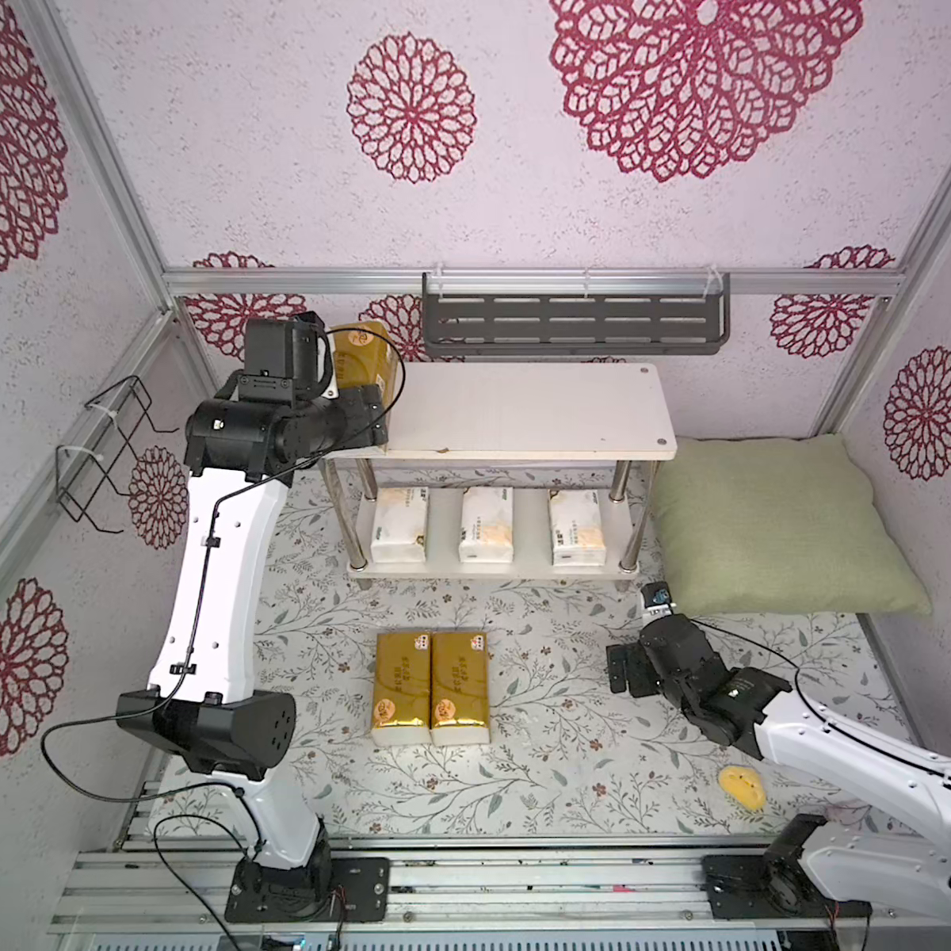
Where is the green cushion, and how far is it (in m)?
(742, 526), 0.984 m
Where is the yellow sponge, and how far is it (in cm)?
(745, 784), 81.9 cm
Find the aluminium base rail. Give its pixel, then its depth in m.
(811, 891), 0.644 m
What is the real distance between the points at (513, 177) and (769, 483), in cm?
64.9
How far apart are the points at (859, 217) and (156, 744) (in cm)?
113.7
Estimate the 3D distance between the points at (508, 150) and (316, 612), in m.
0.776
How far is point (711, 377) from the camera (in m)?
1.128
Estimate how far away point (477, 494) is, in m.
1.042
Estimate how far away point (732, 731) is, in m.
0.598
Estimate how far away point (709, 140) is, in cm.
81.9
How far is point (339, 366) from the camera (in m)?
0.708
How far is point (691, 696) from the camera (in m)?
0.639
